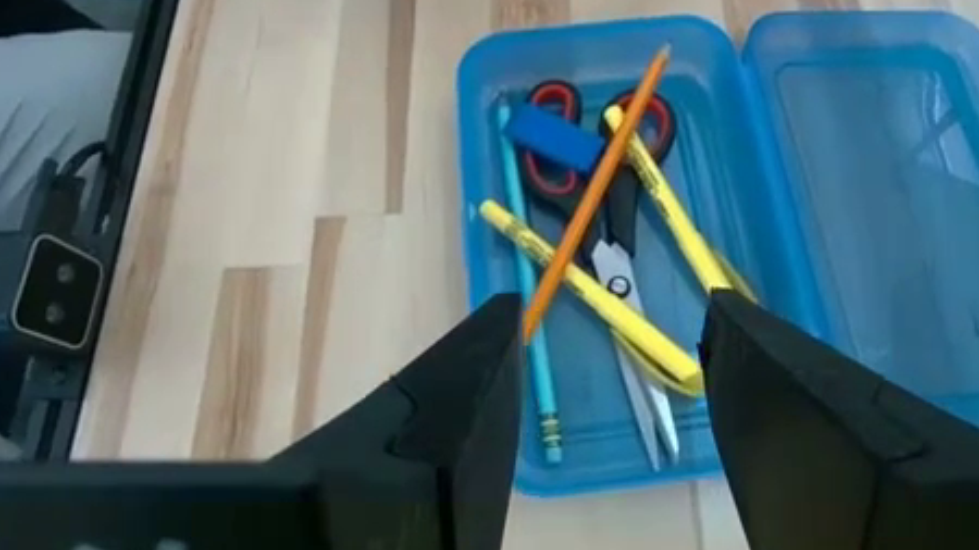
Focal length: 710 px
To avoid the teal pencil @ 542,375, does the gripper go right or left?
Answer:
right
If the robot picked up the lid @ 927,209, would it need to carry it left or right to reach the scissors?
Answer:
left
Measured from the gripper's fingertips, which is farther: the blue eraser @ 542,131 or the yellow pencil @ 677,364?
Answer:
the blue eraser
What 3D move in camera directions (left/right, up/down, forward/back) takes the orange pencil @ 614,153 to the position of the blue eraser @ 542,131?
Answer:
left by 35 millimetres, up by 12 millimetres and forward by 10 millimetres
